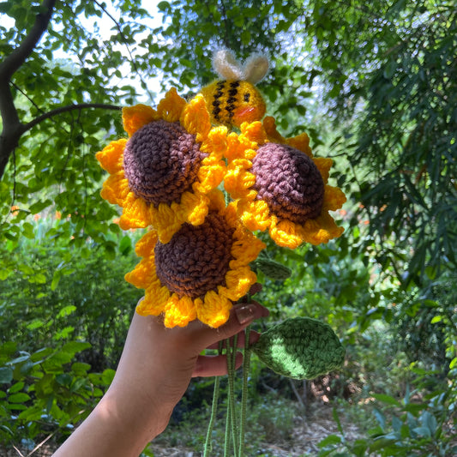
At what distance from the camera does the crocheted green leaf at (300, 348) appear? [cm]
61
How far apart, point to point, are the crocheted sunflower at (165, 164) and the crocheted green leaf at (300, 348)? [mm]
204
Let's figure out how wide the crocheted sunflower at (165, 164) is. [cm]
12
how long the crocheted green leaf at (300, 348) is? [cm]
8
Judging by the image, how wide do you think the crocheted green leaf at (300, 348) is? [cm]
5
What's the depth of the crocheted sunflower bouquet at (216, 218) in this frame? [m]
0.58
